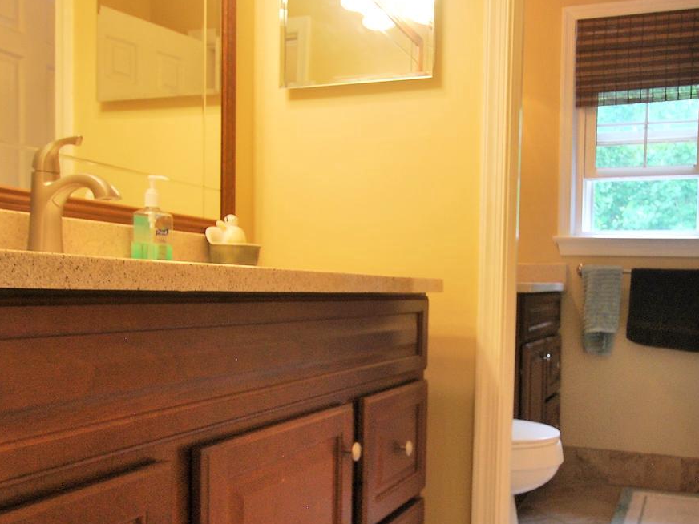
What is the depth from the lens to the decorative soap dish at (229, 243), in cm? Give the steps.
Edges: (207, 247), (260, 247)
True span parallel to the image plane ≈ 12.4 cm
Span in pixels = 260 − 207 = 53 px
Focal length ≈ 680 px
Distance from the camera = focal length × true span / span in pixels = 680 × 12.4 / 53 = 159.1 cm
